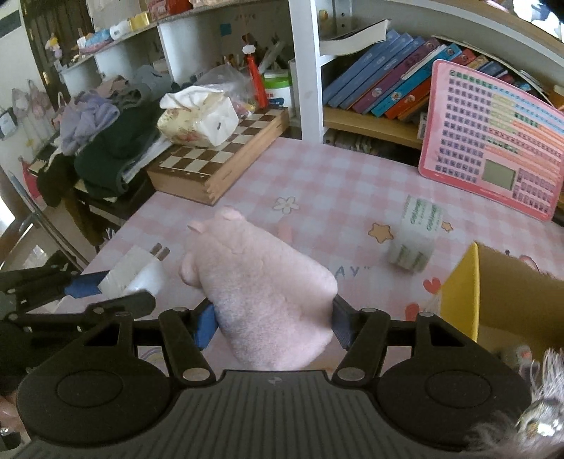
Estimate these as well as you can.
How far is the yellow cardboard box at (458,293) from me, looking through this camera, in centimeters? 17.2 centimeters
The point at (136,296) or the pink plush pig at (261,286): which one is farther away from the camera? the point at (136,296)
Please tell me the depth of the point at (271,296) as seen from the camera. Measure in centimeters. 11.3 centimeters
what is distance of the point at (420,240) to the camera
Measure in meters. 0.237 meters
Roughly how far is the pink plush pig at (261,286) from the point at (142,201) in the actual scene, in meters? 0.416 meters
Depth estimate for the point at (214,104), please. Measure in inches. 15.7 inches
